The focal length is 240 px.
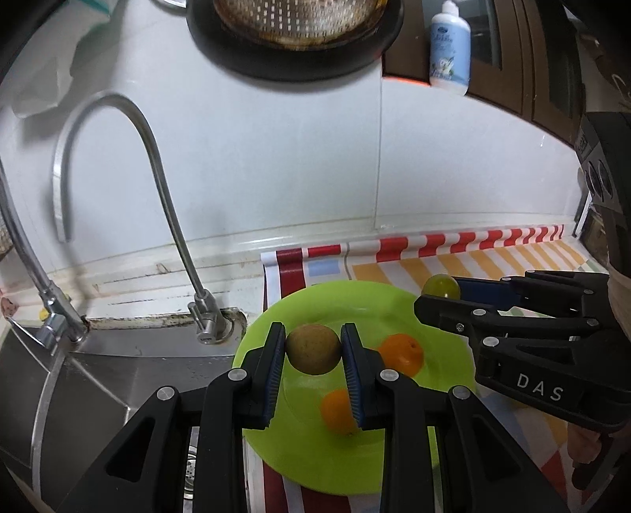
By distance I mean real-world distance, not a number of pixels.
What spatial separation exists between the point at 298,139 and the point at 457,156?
22.2 cm

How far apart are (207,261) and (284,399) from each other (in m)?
0.21

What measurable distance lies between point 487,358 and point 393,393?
3.8cm

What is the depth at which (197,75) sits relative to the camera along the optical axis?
172 millimetres

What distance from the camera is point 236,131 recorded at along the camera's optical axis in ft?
0.73

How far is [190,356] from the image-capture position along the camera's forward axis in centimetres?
24.3

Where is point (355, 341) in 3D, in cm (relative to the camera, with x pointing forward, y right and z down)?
(10.6, 1.9, 3.3)

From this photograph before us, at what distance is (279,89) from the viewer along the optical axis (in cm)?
20.2

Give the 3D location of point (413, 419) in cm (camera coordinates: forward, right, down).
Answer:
(5.6, 3.0, 4.4)

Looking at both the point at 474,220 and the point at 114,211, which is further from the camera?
the point at 474,220

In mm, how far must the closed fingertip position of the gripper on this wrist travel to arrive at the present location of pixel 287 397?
95

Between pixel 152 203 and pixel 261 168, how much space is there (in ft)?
0.49

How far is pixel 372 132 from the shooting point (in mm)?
245

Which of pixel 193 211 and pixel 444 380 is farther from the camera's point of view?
pixel 193 211

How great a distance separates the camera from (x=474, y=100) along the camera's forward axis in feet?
0.71

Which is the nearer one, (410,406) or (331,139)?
(410,406)

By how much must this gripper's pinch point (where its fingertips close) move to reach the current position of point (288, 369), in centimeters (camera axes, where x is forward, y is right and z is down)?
(7.6, -2.1, 5.6)

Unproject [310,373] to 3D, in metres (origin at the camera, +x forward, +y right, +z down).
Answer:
(0.109, -0.001, 0.051)

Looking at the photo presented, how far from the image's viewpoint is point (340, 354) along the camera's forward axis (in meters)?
0.11

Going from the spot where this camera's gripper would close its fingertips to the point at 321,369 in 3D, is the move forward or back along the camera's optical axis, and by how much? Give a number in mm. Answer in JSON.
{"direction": "back", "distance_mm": 23}

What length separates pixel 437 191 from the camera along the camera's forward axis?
30.3 cm

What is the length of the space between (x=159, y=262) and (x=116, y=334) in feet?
0.43

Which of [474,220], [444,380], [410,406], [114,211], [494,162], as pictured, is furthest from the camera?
[474,220]

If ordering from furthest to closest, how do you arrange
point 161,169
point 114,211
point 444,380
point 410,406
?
point 114,211 > point 444,380 > point 161,169 > point 410,406

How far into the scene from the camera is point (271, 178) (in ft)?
0.87

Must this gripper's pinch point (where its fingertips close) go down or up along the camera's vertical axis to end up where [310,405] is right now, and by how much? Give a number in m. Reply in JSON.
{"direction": "down", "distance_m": 0.080}

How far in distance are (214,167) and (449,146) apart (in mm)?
302
